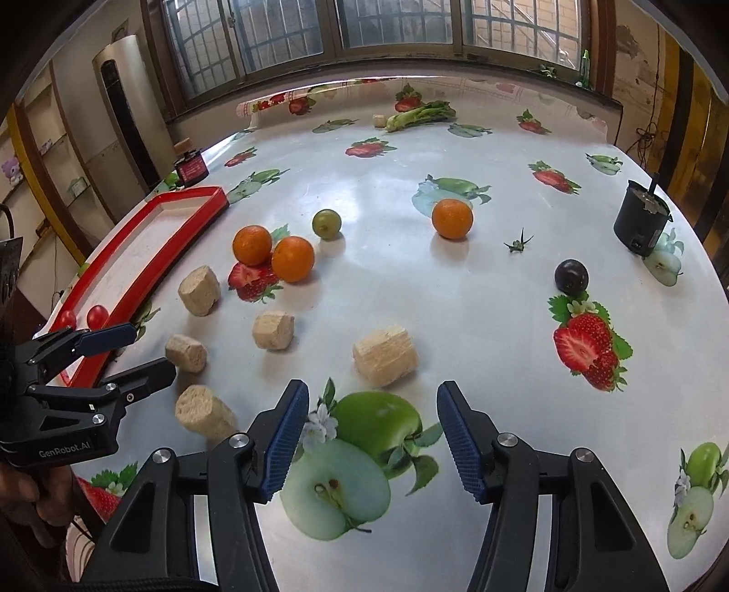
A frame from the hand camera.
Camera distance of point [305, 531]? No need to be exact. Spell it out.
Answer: Eleven centimetres.
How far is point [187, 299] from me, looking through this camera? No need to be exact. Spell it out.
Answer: Nineteen centimetres.
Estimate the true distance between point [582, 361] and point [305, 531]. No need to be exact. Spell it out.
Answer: Nineteen centimetres.
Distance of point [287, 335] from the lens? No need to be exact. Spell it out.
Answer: Seventeen centimetres.
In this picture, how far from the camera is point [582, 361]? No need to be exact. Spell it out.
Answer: Fourteen centimetres.
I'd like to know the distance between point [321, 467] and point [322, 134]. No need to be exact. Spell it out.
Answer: Fifty-two centimetres.
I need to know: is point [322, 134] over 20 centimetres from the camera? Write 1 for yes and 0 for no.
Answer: 1
